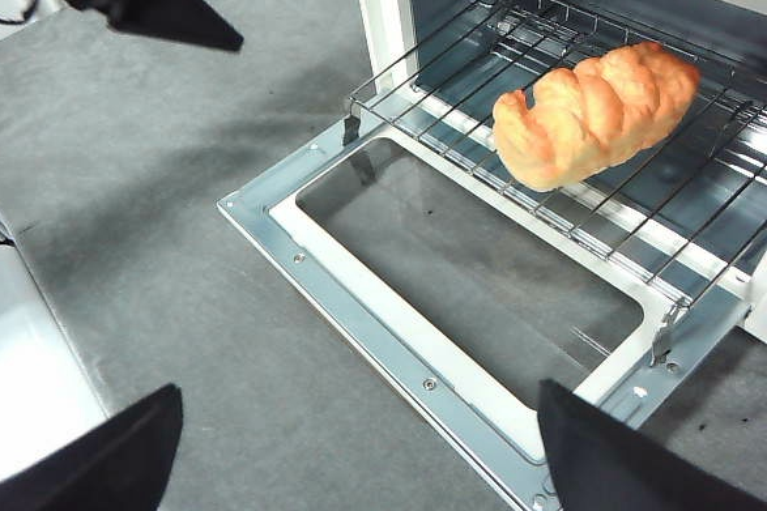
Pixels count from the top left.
Q1. Which of the loaf at (x=595, y=111) or the rack bars at (x=663, y=230) would a wiper moving upward from the image's bottom border reach sooner?
A1. the rack bars

Q2. Sorting the loaf at (x=595, y=111) and the rack bars at (x=663, y=230) by pixel row counted from the top, smallest first, which ends up first in the list: the rack bars at (x=663, y=230) or the loaf at (x=595, y=111)?
A2. the loaf

